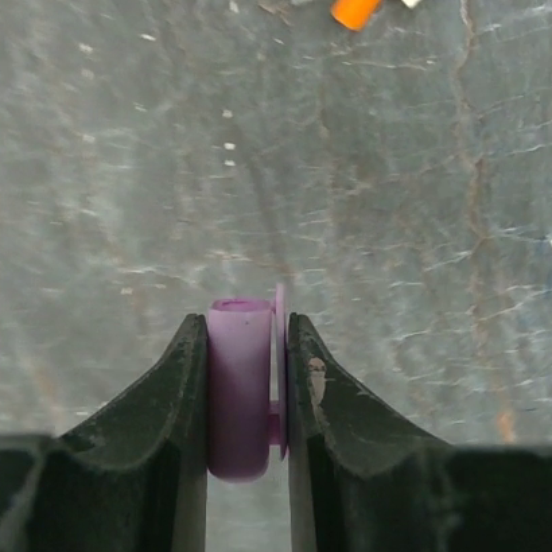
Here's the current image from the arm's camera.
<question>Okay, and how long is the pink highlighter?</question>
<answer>1.4 inches</answer>
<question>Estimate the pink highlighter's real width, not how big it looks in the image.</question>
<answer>0.5 inches</answer>
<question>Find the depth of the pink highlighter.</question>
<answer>4.7 inches</answer>
